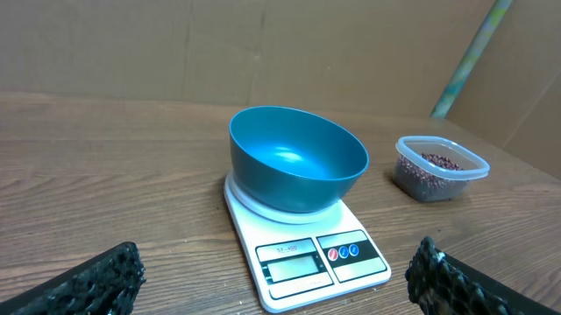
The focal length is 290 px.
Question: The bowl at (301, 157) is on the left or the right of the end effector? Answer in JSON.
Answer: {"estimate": "right"}

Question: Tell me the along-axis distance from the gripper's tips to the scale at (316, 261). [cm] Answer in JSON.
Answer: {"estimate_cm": 14.6}

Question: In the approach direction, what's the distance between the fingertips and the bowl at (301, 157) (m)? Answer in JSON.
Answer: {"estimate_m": 0.304}

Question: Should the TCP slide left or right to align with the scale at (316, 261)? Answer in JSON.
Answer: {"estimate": "right"}

